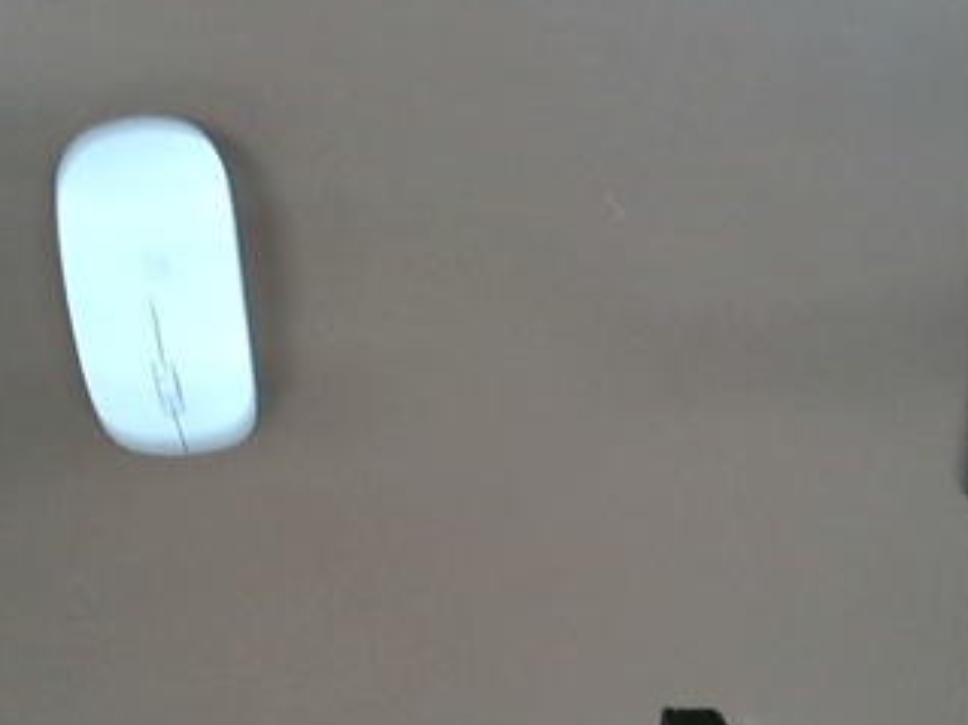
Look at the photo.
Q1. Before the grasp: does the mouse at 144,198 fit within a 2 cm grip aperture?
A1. nope

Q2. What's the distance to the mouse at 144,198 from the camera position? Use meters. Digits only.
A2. 0.384

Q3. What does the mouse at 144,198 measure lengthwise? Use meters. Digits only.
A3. 0.118

